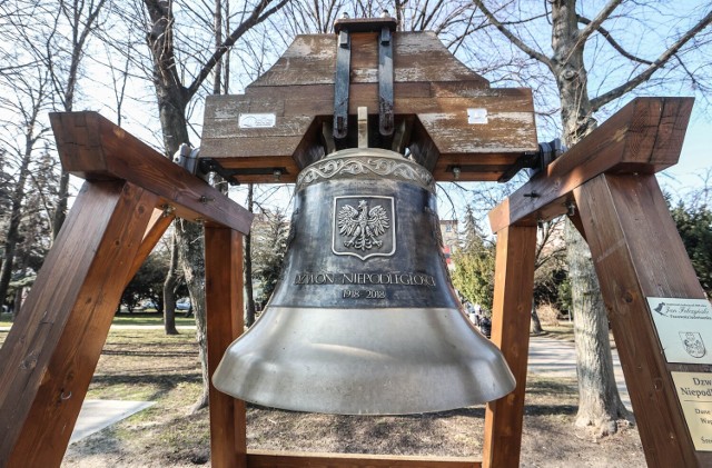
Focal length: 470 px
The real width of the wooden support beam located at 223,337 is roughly 0.16 meters.
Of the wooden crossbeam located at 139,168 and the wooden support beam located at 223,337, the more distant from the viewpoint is the wooden support beam.
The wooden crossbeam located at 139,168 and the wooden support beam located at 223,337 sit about 1.01 meters from each other.
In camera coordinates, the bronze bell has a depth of 1.37 meters.
